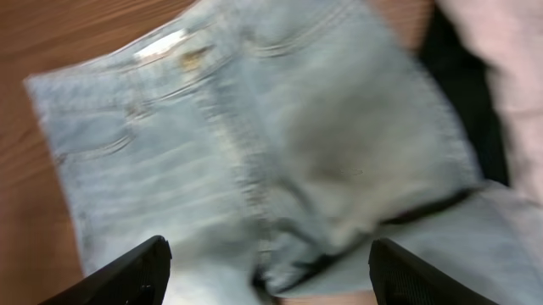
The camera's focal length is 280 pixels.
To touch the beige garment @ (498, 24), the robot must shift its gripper 16.0 centimeters right, 7.3 centimeters up and 14.0 centimeters forward.
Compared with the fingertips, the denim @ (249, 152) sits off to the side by 2.2 centimeters left.
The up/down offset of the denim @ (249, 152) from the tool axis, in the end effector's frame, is 5.1 centimeters down.
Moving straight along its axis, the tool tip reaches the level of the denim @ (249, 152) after 19.3 centimeters.
